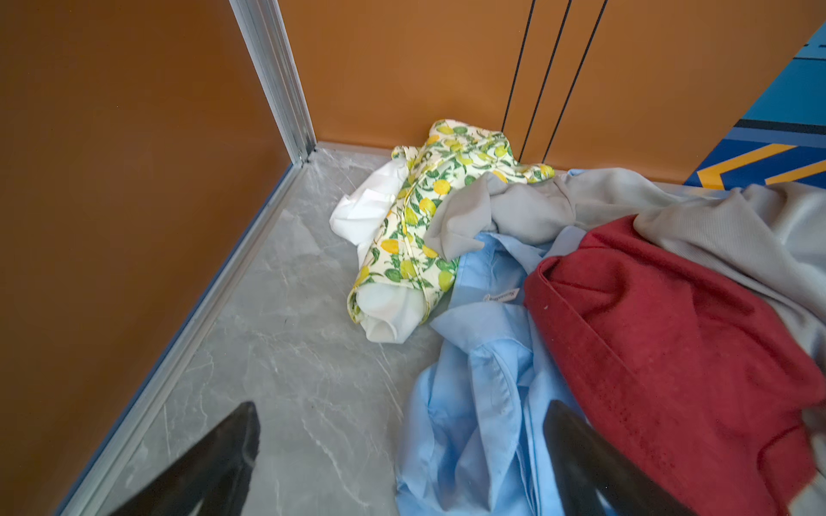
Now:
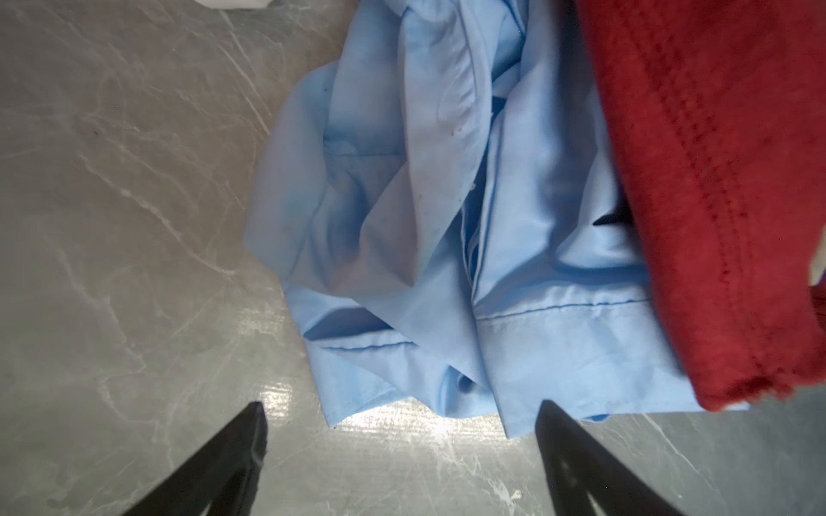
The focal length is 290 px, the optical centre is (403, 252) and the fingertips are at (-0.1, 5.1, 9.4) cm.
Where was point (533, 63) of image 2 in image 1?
[539, 370]
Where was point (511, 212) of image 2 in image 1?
[548, 461]
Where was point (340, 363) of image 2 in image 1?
out of view
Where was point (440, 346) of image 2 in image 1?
out of view
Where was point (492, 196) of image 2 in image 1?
[533, 449]
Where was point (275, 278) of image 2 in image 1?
[393, 511]
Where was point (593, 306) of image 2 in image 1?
out of view
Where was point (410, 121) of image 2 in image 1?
[477, 405]
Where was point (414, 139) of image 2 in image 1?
[480, 415]
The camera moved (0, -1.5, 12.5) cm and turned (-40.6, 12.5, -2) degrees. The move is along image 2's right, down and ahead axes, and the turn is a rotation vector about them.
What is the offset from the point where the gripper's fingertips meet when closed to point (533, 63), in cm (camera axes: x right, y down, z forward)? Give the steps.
Match in image 1: (539, 370)
Lens distortion: small, but non-square pixels can throw off triangulation
Estimated depth ≈ 11.2 cm
Right of the camera ≈ 5.0 cm
Down from the camera ≈ -6.9 cm
From the fingertips = (right, down, depth) − fingertips = (5.0, -6.9, 11.2) − (-0.1, 5.1, 9.4) = (5.1, -12.0, 1.8) cm
Between the fingers? no
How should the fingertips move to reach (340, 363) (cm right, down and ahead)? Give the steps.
Match in image 1: out of view, so can't triangulate
Estimated depth ≈ 15.4 cm
Right of the camera ≈ -3.4 cm
Down from the camera ≈ 5.5 cm
From the fingertips = (right, down, depth) − fingertips = (-3.4, 5.5, 15.4) − (-0.1, 5.1, 9.4) = (-3.3, 0.4, 6.0) cm
Between the fingers? no
